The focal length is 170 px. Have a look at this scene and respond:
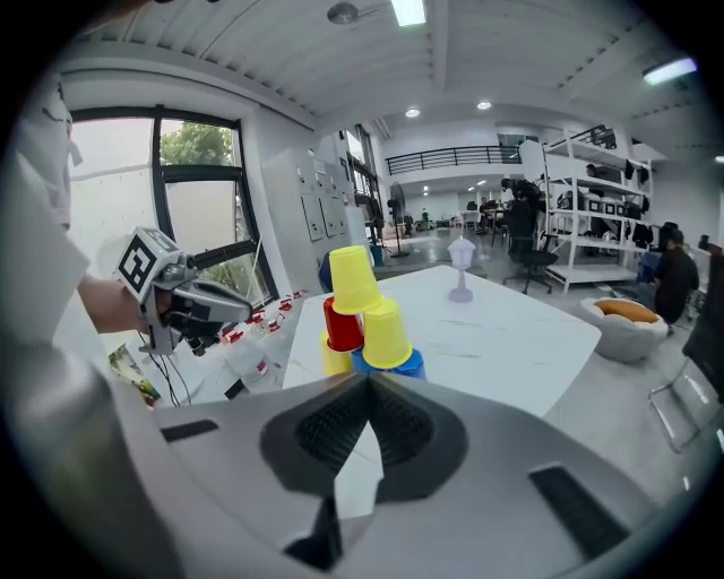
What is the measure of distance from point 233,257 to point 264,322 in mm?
854

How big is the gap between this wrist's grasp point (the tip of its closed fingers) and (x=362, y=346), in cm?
17.1

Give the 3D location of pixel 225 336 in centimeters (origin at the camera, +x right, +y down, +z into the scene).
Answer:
(-107.0, 36.0, 104.5)

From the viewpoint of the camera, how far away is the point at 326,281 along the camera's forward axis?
5.212 feet

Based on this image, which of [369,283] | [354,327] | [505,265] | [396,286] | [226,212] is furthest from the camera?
[505,265]

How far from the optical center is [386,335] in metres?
0.209

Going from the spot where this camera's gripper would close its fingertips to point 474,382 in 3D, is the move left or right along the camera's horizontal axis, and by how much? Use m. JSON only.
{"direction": "right", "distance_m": 0.188}

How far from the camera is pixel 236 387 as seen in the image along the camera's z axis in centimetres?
108.6

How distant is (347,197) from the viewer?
7.646 ft

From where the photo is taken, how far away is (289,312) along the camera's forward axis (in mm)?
1327

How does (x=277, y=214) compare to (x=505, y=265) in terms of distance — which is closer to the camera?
(x=277, y=214)

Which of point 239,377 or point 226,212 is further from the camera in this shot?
point 226,212

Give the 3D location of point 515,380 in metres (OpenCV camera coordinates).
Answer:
(0.250, 0.156, 0.216)

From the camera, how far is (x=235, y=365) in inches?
39.62

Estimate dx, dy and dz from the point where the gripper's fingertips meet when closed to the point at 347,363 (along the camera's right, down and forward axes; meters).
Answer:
(-0.029, 0.081, 0.183)

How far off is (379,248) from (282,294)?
195.0 centimetres

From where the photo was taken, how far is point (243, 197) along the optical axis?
150.4cm

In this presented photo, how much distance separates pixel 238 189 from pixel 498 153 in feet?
21.512

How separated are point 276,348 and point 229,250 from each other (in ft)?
3.666

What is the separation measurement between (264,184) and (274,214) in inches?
13.37

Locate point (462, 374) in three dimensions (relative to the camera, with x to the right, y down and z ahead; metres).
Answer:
(0.167, 0.153, 0.262)

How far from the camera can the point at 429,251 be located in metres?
3.534

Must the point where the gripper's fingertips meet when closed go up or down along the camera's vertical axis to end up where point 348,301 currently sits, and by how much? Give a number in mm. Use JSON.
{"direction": "up", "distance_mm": 37}

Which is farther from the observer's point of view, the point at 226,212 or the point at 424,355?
the point at 226,212

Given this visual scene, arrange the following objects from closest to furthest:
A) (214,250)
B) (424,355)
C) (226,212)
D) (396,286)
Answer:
(424,355), (396,286), (214,250), (226,212)

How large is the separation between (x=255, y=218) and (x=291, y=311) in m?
1.187

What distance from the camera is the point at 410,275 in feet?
2.565
